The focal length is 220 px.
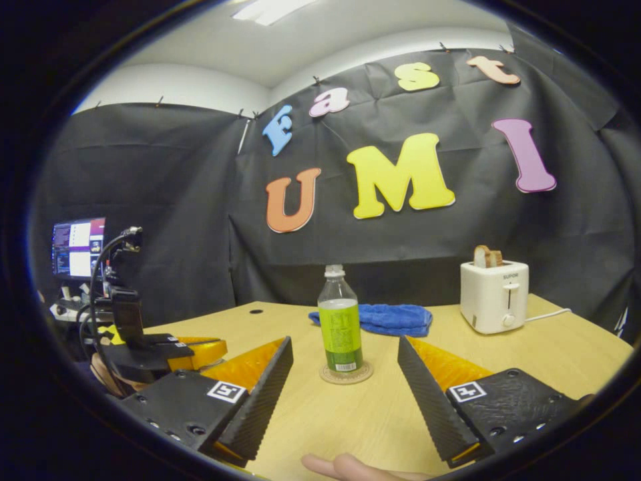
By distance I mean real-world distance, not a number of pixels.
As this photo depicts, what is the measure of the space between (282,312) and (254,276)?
1.216 feet

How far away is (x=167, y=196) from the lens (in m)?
0.975

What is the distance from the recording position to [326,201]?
828 millimetres

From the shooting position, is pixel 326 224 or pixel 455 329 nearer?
pixel 455 329

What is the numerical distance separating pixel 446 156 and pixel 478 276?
1.470 feet

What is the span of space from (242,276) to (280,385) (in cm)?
107.7

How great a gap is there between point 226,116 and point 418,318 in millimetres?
1842

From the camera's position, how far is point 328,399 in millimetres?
220

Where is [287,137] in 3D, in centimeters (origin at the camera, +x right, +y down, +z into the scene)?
(-20.0, -64.2, 106.0)

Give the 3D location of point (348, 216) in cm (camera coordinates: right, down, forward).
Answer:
(9.8, -9.9, 75.6)

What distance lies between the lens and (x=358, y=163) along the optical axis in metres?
0.748

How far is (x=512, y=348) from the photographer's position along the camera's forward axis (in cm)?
21.0

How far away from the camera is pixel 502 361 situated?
7.54 inches

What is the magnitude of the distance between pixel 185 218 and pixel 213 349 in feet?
3.436

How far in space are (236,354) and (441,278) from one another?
58.9cm

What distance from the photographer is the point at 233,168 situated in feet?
4.202

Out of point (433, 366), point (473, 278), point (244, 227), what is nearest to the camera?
point (433, 366)

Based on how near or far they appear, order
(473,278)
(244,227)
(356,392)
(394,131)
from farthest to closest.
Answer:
(244,227) > (394,131) > (473,278) > (356,392)

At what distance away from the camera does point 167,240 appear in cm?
94.2

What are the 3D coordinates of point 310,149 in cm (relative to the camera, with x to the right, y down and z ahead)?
(-6.0, -49.0, 93.8)

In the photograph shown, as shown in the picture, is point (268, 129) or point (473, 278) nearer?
point (473, 278)

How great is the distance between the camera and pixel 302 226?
0.885 metres

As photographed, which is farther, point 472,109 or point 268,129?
point 268,129
